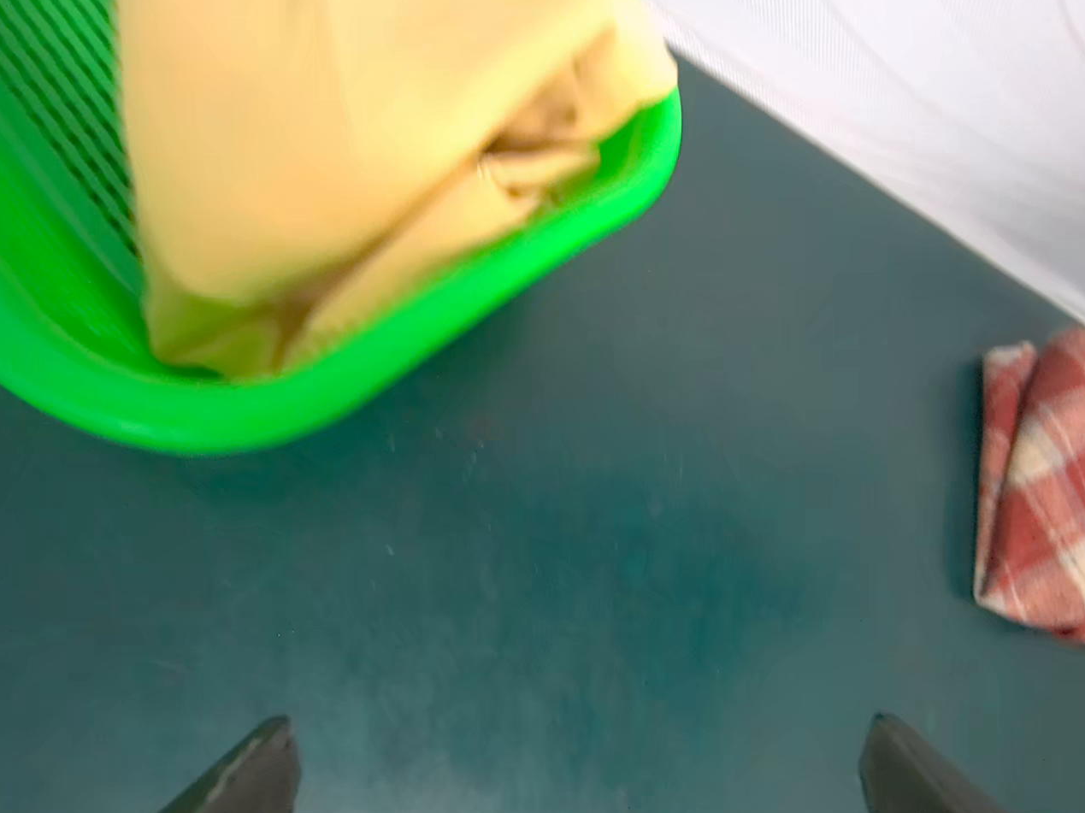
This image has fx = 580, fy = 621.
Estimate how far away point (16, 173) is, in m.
0.222
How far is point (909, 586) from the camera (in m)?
0.392
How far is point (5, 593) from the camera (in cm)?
20.2
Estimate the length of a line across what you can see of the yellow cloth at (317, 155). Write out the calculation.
True span ~ 17.3 cm
Opposite edges: (128, 155), (597, 155)
Span in the image = 597 - 128 = 469 px
